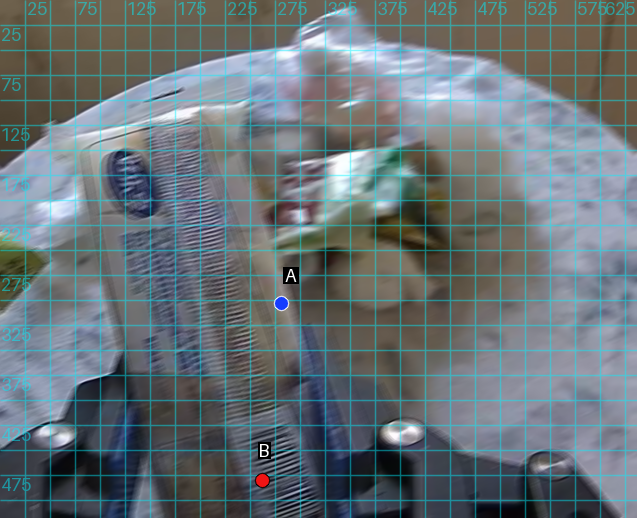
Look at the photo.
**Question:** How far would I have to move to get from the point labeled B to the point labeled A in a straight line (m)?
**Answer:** 0.037

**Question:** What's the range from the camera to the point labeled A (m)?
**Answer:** 0.107

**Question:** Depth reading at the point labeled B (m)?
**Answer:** 0.093

